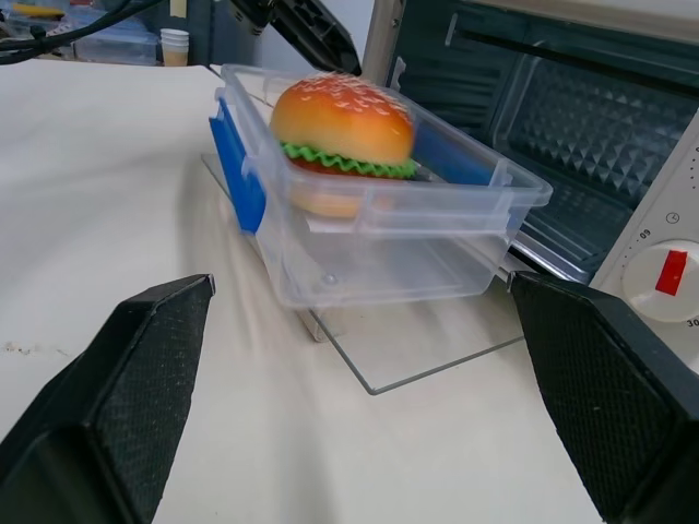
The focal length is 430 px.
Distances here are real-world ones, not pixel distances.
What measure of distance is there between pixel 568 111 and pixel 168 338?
47.3 centimetres

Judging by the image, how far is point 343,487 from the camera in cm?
16.5

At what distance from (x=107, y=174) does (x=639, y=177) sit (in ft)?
1.505

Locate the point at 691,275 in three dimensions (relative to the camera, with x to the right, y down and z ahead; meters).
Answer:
(0.158, 0.007, 0.193)

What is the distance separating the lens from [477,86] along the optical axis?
17.68 inches

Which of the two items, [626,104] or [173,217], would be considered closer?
[173,217]

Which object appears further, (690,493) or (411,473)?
(411,473)

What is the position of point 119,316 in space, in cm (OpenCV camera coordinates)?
(-3.8, 1.0, 7.2)

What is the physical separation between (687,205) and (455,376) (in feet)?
0.451

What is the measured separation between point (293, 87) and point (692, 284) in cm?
23.3

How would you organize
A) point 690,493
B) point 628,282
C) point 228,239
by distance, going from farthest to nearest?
point 228,239
point 628,282
point 690,493

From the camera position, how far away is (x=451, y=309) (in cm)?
27.2

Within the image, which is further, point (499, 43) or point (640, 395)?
point (499, 43)

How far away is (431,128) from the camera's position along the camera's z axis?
0.296m

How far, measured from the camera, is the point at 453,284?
236 millimetres

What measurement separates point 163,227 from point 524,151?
0.391 m

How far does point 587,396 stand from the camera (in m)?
0.071

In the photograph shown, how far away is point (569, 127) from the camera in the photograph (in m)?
0.438

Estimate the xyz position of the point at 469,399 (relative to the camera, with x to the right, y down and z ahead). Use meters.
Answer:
(0.062, 0.069, 0.211)

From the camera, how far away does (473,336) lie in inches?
9.97

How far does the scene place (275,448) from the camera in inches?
6.82

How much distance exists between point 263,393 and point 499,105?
42.3 centimetres

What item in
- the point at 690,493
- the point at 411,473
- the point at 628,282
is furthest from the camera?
the point at 628,282
